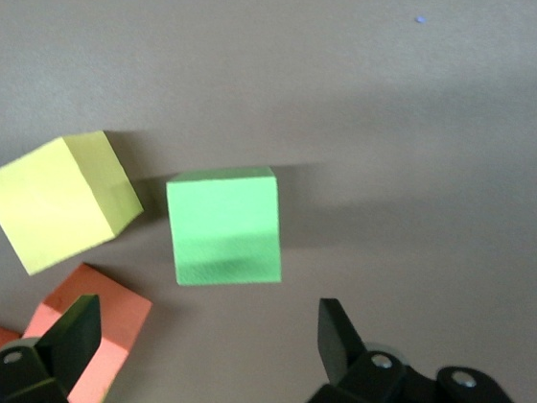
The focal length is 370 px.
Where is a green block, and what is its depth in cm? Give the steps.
Location: (222, 226)
Edges: (170, 229), (279, 224)
Span in the image = √((279 − 170)² + (229 − 224)²) = 109 px
Actual span ≈ 6.1 cm
Distance = focal length × actual span / span in the image = 370 × 6.1 / 109 = 20.7 cm
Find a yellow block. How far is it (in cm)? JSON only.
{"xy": [58, 200], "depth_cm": 21.2}
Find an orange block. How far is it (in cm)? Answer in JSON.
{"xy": [124, 313], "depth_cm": 25.9}
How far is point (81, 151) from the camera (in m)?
0.22
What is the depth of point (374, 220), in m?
0.26
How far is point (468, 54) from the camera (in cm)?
23.9
